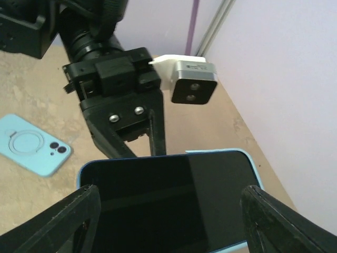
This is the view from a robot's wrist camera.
**Question:** Camera-to-point at <246, 11> range (centimeters)?
**Answer:** Approximately 63.6 cm.

**Question:** Estimate the true distance between the phone at <168, 200> and the point at <198, 98>. Report lengths in centimeters.
**Answer:** Approximately 11.2 cm.

**Question:** From the camera's viewpoint, is the phone at <168, 200> closer in than the point at <92, 18>?
**Answer:** Yep.

